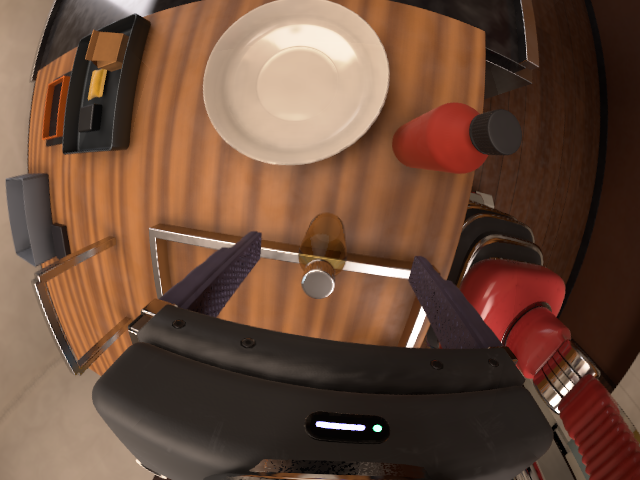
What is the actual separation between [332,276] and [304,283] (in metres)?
0.022

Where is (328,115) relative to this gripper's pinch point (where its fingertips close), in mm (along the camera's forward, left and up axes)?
(79, 4, 168)

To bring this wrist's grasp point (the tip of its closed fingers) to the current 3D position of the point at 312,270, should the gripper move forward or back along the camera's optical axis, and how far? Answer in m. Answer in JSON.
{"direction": "back", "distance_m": 0.020}

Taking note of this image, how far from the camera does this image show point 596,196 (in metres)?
1.012

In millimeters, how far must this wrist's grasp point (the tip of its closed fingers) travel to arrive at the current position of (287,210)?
153

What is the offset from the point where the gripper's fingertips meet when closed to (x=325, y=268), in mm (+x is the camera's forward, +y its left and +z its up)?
(-15, 10, -7)

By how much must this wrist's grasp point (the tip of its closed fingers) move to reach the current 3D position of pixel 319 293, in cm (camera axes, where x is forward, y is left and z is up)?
(-1.5, 1.5, -2.7)

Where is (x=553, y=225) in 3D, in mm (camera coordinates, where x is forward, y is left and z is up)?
(1163, -1543, 96)

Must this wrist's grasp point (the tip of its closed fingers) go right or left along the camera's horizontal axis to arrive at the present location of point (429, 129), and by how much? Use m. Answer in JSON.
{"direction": "right", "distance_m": 0.069}

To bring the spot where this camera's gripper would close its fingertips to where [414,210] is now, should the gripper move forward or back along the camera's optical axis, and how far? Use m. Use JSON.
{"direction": "forward", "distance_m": 0.118}

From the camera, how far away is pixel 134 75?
270 mm

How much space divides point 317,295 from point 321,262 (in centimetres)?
2.6

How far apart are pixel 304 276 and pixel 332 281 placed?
2.1cm

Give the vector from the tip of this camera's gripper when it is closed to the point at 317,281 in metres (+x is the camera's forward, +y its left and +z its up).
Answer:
(-0.018, 0.016, -0.017)

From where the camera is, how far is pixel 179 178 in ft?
1.094

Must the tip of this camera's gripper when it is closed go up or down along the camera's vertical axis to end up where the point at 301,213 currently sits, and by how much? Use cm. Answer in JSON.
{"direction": "up", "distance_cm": 5.0}

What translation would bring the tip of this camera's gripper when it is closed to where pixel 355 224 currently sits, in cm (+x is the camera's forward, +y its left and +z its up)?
(13.0, -3.4, 3.5)

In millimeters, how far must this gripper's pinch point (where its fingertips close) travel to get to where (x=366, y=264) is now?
125

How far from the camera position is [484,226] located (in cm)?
61.8

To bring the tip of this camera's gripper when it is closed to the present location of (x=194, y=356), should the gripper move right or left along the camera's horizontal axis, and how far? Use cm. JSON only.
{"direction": "left", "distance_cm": 4.9}
